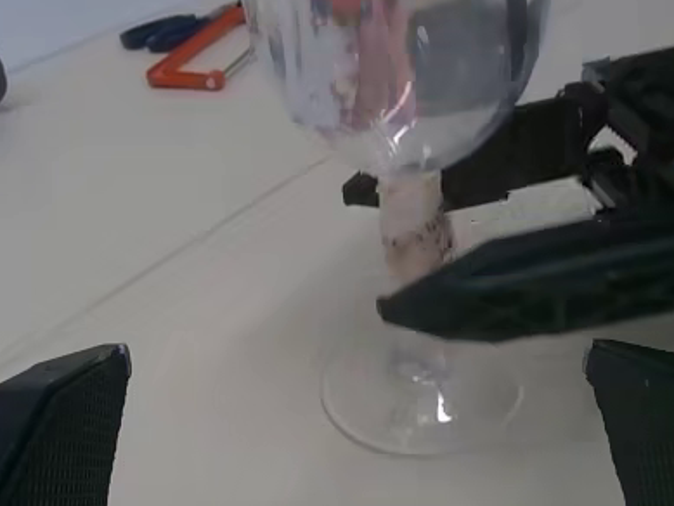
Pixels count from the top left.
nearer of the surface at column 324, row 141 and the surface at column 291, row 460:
the surface at column 324, row 141
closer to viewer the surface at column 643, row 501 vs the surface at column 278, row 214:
the surface at column 643, row 501
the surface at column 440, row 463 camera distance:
19.3 centimeters
